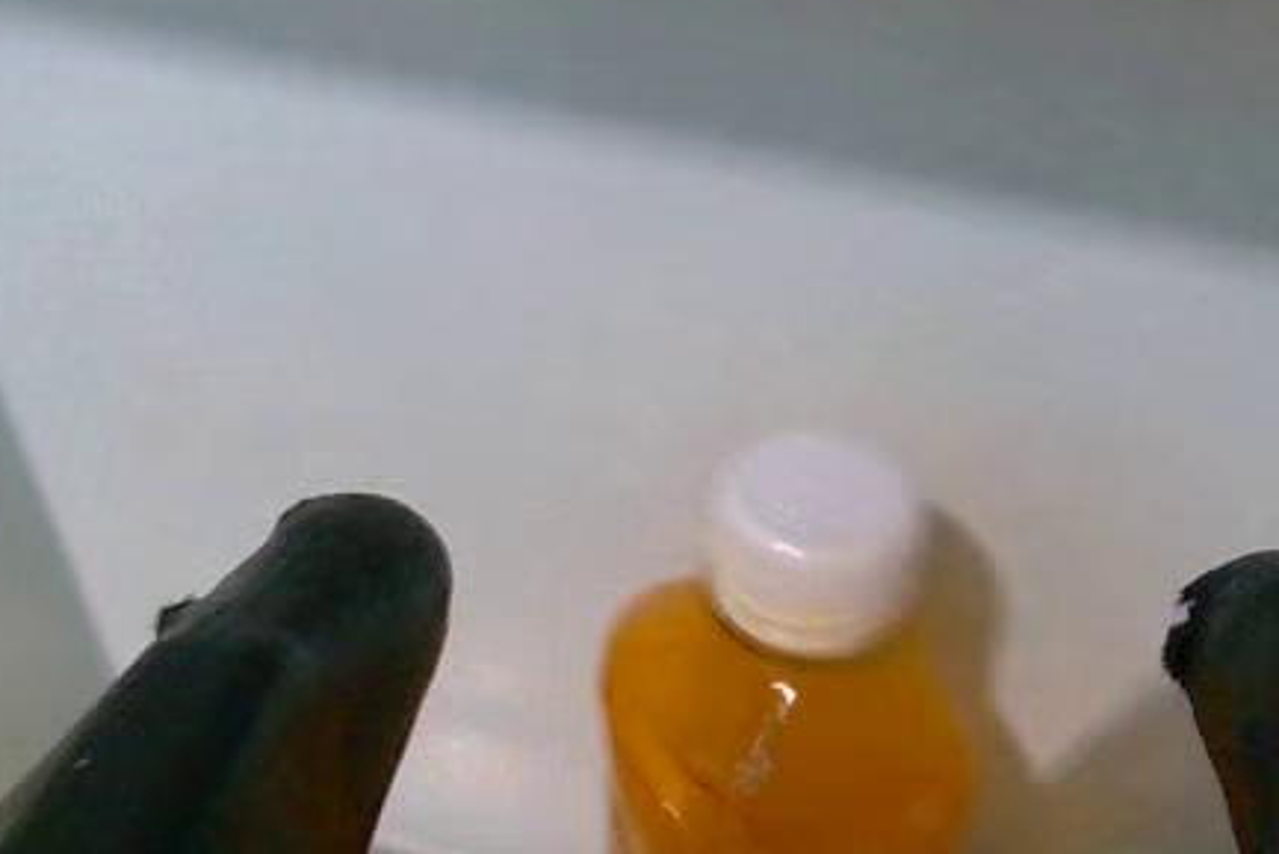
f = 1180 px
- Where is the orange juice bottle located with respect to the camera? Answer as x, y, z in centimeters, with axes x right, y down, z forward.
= (1.2, 3.2, 17.0)
